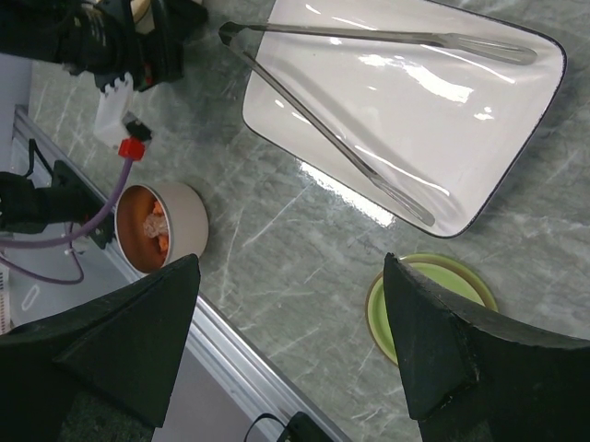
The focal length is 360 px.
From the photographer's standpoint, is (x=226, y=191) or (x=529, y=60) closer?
(x=529, y=60)

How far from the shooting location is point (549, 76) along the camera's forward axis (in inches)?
9.13

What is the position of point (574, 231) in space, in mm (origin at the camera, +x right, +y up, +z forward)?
(198, -9, 261)

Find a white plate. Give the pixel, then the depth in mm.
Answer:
(415, 121), 293 mm

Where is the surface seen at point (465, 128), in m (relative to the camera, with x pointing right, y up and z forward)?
(0.121, 0.068, 0.269)

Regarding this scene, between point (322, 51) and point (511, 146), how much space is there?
0.601 feet

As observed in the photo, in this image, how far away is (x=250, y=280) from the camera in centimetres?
44.4

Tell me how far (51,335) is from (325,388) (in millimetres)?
381

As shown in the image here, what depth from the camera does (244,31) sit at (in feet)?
1.307

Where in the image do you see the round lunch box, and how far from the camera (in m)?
(189, 216), 0.431 m

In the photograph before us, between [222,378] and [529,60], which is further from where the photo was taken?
[222,378]

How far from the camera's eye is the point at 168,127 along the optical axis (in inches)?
19.33

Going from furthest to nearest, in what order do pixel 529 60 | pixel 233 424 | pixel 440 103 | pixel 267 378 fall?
pixel 233 424
pixel 267 378
pixel 440 103
pixel 529 60

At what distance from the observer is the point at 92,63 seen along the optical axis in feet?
1.134

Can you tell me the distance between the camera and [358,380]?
1.242 ft

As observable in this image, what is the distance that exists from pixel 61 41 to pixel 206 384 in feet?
1.469

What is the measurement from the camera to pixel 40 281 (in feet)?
2.579

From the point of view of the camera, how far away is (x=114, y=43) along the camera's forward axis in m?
0.346

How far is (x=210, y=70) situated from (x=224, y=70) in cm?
2.3
